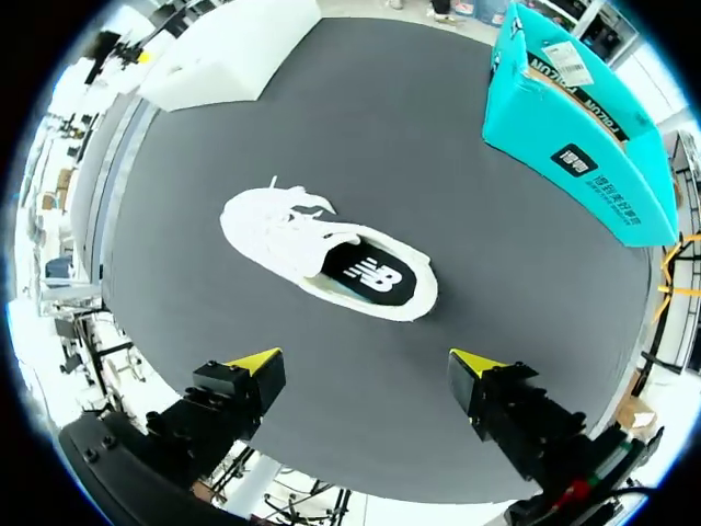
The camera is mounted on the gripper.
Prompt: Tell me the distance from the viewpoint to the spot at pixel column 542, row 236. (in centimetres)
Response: 26.5 centimetres

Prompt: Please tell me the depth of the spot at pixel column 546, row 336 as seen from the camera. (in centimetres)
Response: 26.8 centimetres

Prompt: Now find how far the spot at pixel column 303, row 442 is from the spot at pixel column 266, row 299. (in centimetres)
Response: 26.7 centimetres

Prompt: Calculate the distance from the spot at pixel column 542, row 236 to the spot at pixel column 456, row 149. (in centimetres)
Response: 18.0 centimetres

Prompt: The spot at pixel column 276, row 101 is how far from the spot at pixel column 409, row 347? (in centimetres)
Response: 45.1 centimetres

